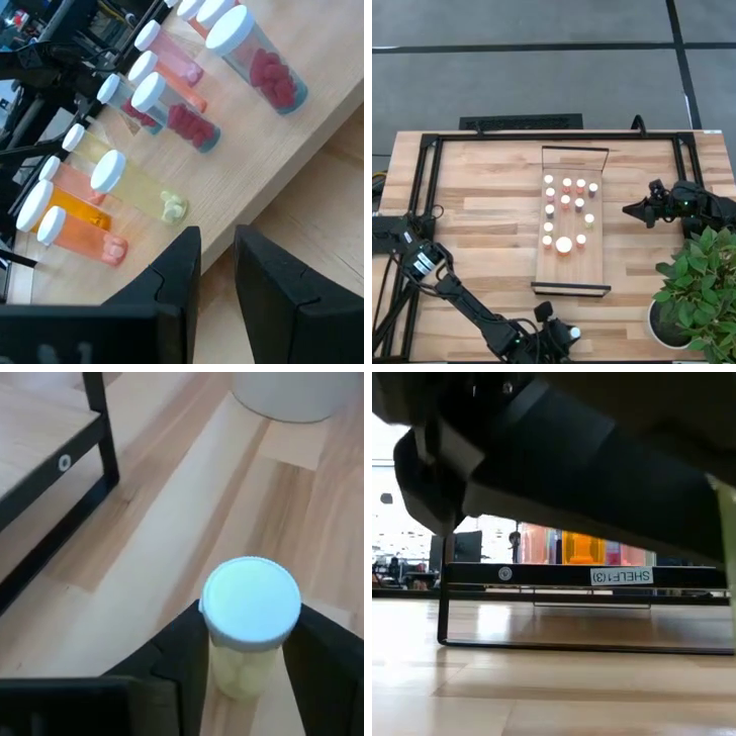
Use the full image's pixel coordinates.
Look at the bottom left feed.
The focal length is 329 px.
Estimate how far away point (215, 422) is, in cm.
24.6
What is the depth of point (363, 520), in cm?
19.8
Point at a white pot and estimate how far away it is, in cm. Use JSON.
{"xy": [280, 396], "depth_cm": 24.0}
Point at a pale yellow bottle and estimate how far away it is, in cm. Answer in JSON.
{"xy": [248, 615], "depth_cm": 8.5}
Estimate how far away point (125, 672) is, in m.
0.061
